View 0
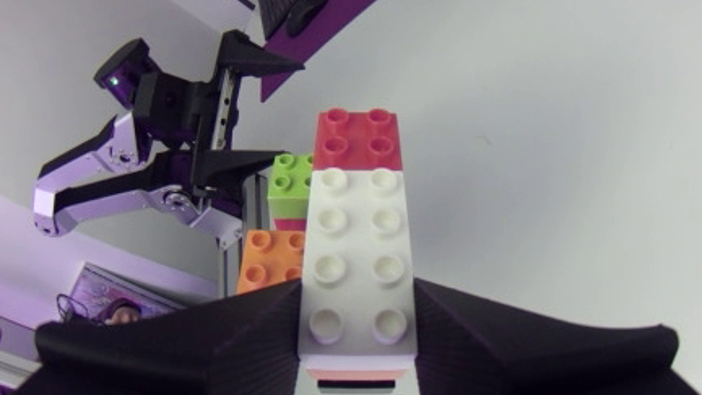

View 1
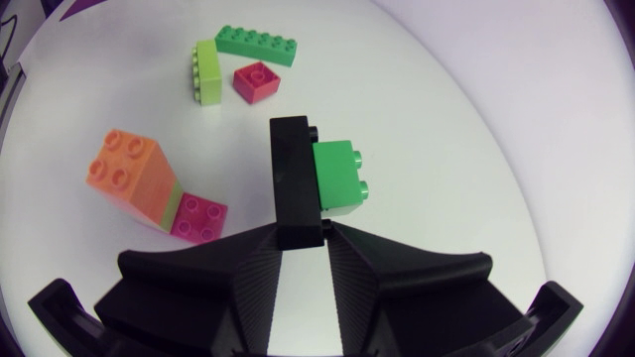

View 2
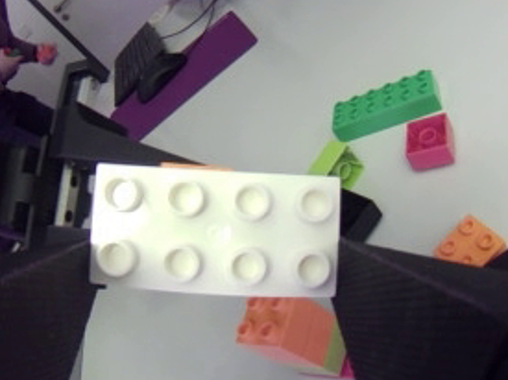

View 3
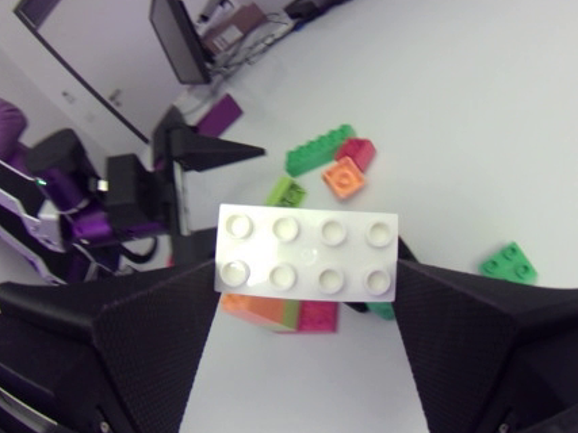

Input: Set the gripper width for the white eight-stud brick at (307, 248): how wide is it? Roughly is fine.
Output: Around 0.03 m, I'd say.
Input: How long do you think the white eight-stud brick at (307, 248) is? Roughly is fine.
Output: Roughly 0.07 m at its longest.
